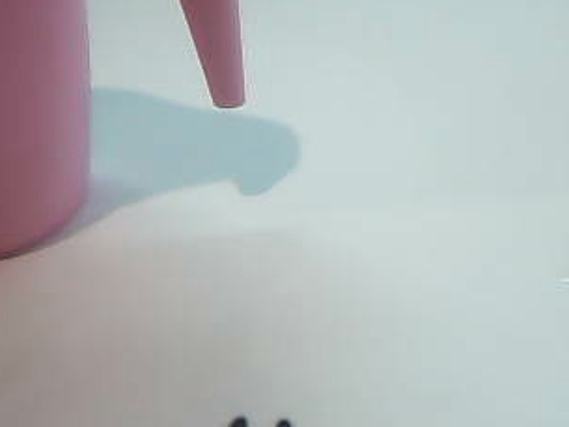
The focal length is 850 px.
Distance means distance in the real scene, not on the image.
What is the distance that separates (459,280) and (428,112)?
116mm

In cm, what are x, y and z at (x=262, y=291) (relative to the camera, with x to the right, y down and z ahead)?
(-0.8, 2.9, 32.4)

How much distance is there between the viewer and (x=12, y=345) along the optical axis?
32.4 centimetres

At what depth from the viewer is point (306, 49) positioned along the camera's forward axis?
471mm

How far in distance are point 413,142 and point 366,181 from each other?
0.034 m

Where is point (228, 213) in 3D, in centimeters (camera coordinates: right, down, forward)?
(-2.4, 0.0, 36.5)

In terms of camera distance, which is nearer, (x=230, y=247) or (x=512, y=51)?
(x=230, y=247)

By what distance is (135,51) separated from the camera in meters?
0.502

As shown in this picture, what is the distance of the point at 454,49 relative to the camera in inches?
17.54

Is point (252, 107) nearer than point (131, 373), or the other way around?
point (131, 373)

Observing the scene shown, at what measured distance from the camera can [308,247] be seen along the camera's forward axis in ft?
1.111

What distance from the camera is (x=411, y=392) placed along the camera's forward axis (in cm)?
27.6

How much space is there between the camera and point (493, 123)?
0.384m

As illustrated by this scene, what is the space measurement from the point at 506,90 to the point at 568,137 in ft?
0.162

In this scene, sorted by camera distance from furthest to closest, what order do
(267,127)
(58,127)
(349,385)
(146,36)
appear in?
1. (146,36)
2. (267,127)
3. (58,127)
4. (349,385)

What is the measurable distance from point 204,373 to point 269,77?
20.1cm

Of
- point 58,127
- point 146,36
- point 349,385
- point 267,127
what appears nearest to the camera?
point 349,385

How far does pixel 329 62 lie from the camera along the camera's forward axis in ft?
1.494

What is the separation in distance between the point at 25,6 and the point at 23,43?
1.4 cm

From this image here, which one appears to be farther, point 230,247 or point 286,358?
point 230,247

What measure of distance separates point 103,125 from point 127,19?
129mm

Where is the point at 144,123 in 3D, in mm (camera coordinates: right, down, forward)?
(-71, -46, 433)

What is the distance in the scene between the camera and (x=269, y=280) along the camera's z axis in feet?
1.076
